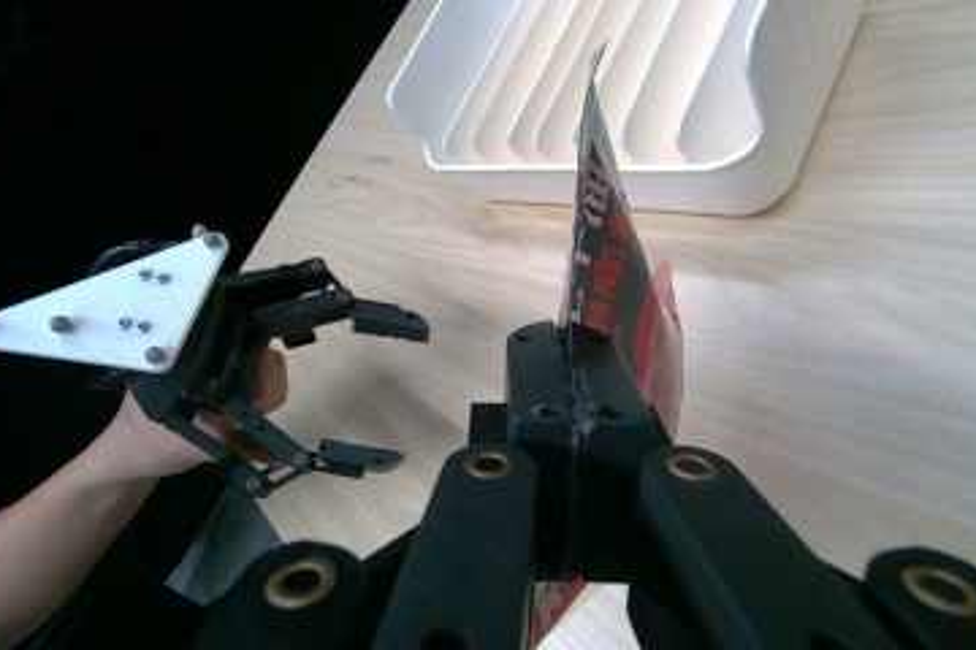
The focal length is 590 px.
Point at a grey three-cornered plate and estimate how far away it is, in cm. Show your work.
Pixel: (112, 307)
Edge pixels: (90, 277), (124, 369)
Apparent span = √((124 - 90)² + (369 - 277)²) = 98 px
True span ≈ 3.7 cm
Depth = focal length × true span / apparent span = 590 × 3.7 / 98 = 22.3 cm
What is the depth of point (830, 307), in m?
0.236
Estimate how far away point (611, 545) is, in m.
0.081
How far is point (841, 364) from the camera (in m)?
0.224
